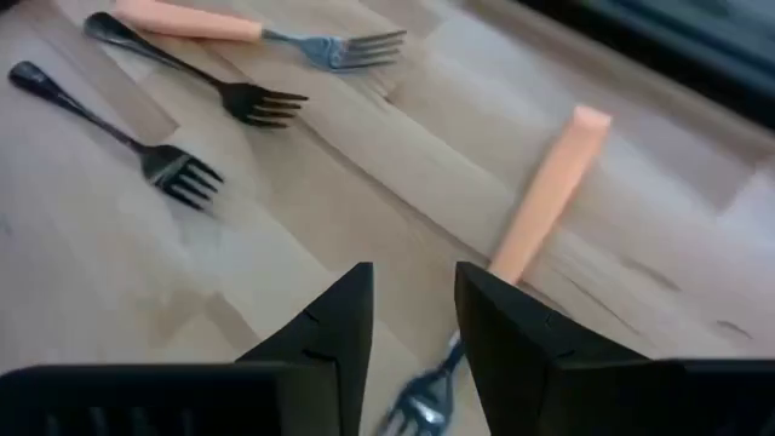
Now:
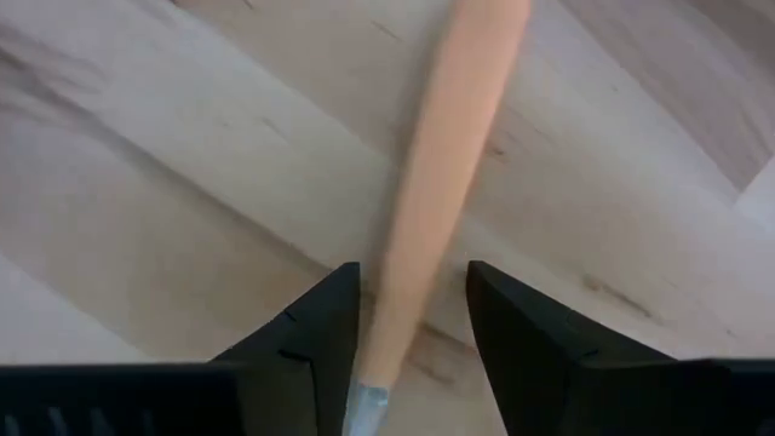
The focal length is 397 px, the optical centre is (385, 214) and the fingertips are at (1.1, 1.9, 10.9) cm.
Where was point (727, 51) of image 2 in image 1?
[705, 144]
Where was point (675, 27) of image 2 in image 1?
[672, 132]
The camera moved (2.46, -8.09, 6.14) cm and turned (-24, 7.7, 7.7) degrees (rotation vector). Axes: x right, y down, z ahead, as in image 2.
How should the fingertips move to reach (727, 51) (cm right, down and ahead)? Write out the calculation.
Match in image 1: (705, 144)
Lens distortion: small
Without the rotation = (705, 144) rotated by (24, -7.7, -7.7) degrees = (653, -82)
Shift in y = -82 - 51 = -133 px
Pixels from centre = -82 - 214 = -296 px
Depth = (focal length * move down - pixels from centre * move ahead) / shift = (397 * (-8.09) - (-296) * 6.14) / (-133) = (-3211.73 - (-1817.44)) / (-133) = -1394.29 / (-133) = 10.5 cm
Right of the camera ~ 9.2 cm
Down from the camera ~ -4.4 cm
Offset = (right, down, depth) - fingertips = (9.2, -4.4, 10.5) - (1.1, 1.9, 10.9) = (8.1, -6.3, -0.4) cm
Would the fingertips close on that exact spot? no
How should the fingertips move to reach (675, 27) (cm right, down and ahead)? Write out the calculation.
Match in image 1: (672, 132)
Lens distortion: small
Without the rotation = (672, 132) rotated by (24, -7.7, -7.7) degrees = (621, -95)
Shift in y = -95 - 27 = -122 px
Pixels from centre = -95 - 214 = -309 px
Depth = (focal length * move down - pixels from centre * move ahead) / shift = (397 * (-8.09) - (-309) * 6.14) / (-122) = (-3211.73 - (-1897.26)) / (-122) = -1314.47 / (-122) = 10.8 cm
Right of the camera = (x - centre x) * depth / focal length = (675 - 385) * 10.8 / 397 = 7.9 cm
Down from the camera = (y - centre y) * depth / focal length = (27 - 214) * 10.8 / 397 = -5.1 cm
Offset = (right, down, depth) - fingertips = (7.9, -5.1, 10.8) - (1.1, 1.9, 10.9) = (6.8, -7.0, -0.1) cm
Would the fingertips close on that exact spot? no
